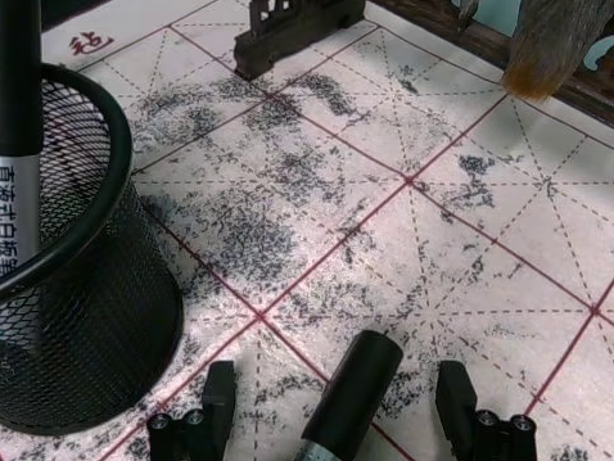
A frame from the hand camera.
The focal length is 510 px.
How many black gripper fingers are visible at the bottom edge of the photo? Two black gripper fingers are visible.
For this image, is the camera closer to the marker at (341, 414) or not, when compared with the point at (361, 179)? Yes or no? yes
How much distance separates the camera from the point at (451, 152), in centimeters? about 26 cm
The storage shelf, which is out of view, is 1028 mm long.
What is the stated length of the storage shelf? The stated length of the storage shelf is 1028 mm.
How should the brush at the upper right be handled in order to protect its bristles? Avoid crushing the bristles.
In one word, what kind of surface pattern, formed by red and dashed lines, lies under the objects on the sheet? Grid
Between the point at (171, 459) and the point at (477, 383), which is at greater depth? the point at (477, 383)
Please report the distance between the lens and the point at (148, 108). In centimeters, please. about 28 cm
